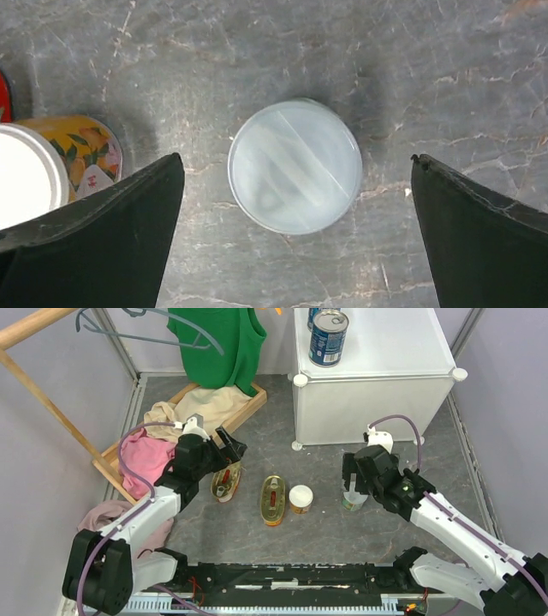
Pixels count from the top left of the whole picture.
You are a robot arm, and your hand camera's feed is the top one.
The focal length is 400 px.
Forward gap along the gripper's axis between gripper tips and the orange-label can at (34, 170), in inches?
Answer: 1.1
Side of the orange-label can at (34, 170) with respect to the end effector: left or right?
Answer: left
